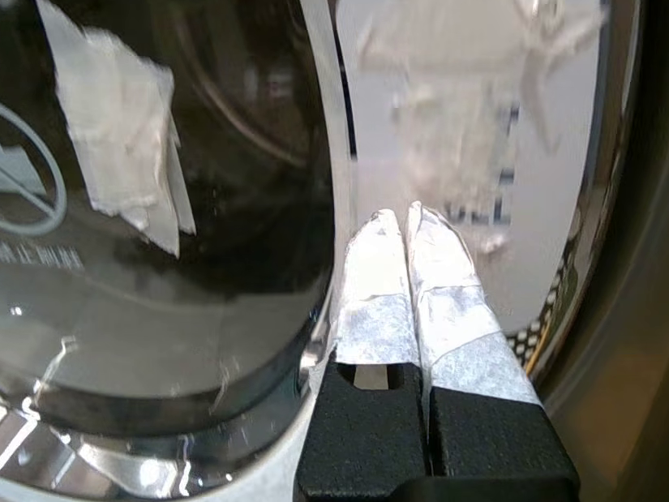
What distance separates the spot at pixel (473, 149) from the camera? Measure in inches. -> Approximately 5.5 in
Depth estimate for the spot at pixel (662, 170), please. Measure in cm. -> Approximately 14.8 cm
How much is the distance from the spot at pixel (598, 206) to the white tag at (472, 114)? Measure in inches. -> Approximately 2.0 in
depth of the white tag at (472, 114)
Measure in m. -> Approximately 0.135 m
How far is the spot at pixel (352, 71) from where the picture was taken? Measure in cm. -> Approximately 13.3 cm
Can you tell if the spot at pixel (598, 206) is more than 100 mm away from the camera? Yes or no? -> Yes
